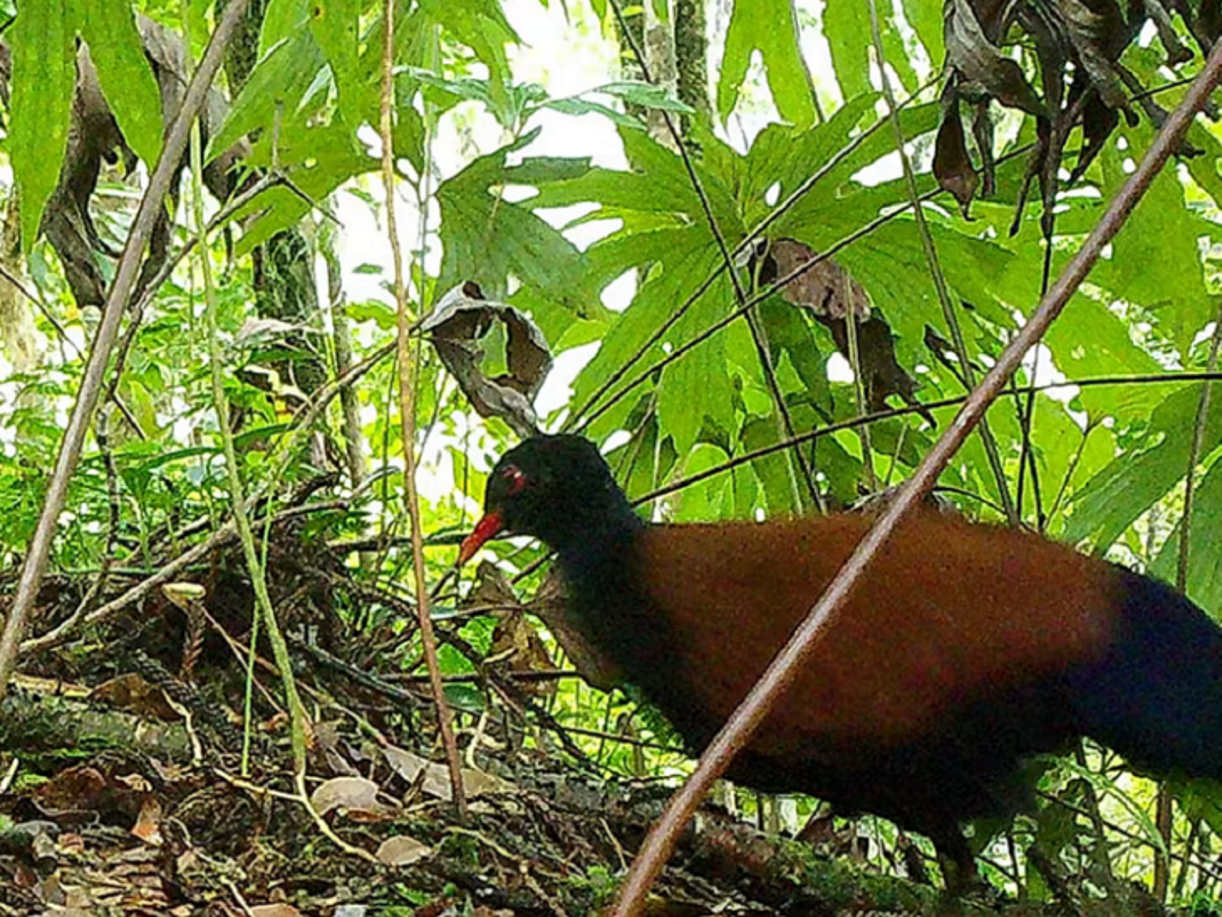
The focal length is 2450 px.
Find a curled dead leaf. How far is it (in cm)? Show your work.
Pixel: (468, 352)
Edges: (446, 294), (537, 430)
Apparent size = √((537 − 446)² + (430 − 294)²) = 164 px
Actual size ≈ 8.0 cm
Distance from the camera = focal length × actual size ÷ apparent size = 2450 × 8.0 ÷ 164 = 119.5 cm
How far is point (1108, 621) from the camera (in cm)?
104.3
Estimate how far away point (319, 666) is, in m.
1.366
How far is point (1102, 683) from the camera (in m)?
1.035
